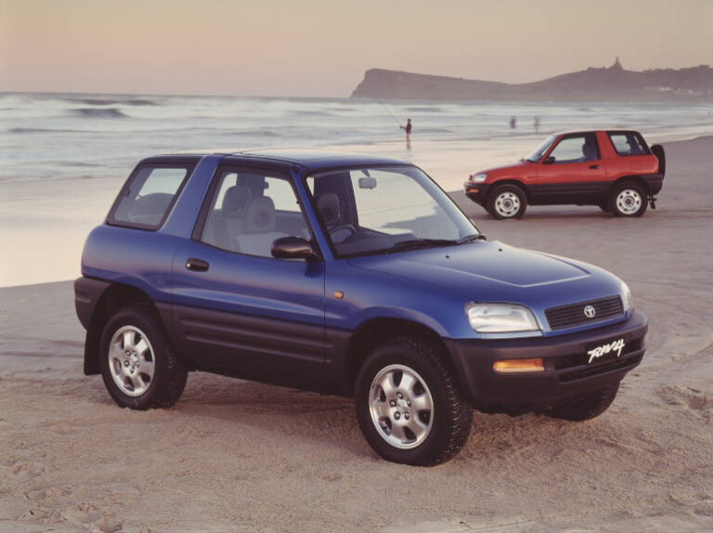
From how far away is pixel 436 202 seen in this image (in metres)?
7.13

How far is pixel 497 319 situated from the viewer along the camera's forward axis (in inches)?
222

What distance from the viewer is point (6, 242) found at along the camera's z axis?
629 inches

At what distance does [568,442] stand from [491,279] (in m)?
1.24

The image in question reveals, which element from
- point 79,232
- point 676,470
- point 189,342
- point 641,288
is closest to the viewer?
point 676,470

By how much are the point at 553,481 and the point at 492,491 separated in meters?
0.39

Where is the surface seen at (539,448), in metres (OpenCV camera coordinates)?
(1.08, 1.08, 6.28)

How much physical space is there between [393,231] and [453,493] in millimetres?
1861

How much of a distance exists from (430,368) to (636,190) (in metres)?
14.6

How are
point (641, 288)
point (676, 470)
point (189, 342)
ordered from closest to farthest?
point (676, 470) < point (189, 342) < point (641, 288)

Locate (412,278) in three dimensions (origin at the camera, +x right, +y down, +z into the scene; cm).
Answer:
(31, 6, 587)

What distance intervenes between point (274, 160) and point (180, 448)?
1899 mm

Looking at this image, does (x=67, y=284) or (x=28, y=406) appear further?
(x=67, y=284)

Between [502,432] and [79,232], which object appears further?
[79,232]

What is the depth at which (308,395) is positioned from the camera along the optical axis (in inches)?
299

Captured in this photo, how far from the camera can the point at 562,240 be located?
16.2 metres

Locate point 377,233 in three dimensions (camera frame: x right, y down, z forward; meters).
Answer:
(0.13, -0.21, 6.65)

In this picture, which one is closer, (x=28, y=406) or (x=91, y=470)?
(x=91, y=470)

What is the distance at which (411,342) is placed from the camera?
229 inches

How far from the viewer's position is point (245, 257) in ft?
21.6

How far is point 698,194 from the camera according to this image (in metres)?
23.2

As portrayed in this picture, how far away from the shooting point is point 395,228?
22.1ft

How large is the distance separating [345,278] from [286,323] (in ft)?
1.66
